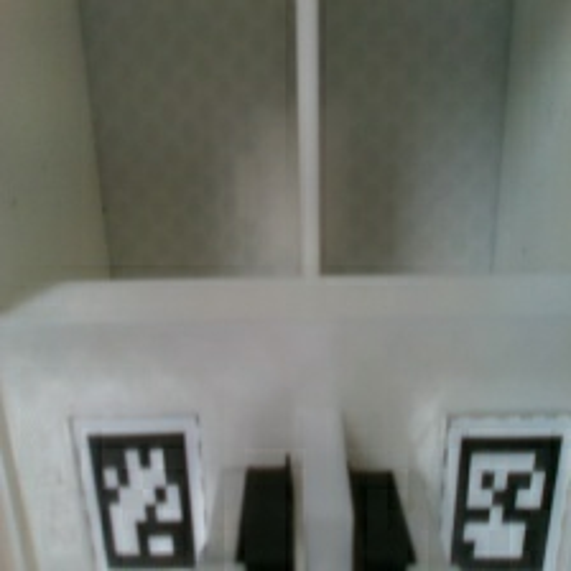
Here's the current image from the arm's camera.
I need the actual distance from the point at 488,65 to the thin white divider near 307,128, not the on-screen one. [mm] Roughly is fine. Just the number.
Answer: 69
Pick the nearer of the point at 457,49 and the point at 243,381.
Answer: point at 243,381
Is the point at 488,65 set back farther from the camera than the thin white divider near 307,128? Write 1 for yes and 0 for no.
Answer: 1
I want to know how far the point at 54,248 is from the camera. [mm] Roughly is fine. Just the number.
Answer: 92
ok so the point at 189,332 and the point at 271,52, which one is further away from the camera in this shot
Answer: point at 271,52
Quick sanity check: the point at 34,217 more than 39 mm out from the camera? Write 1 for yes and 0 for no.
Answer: 1
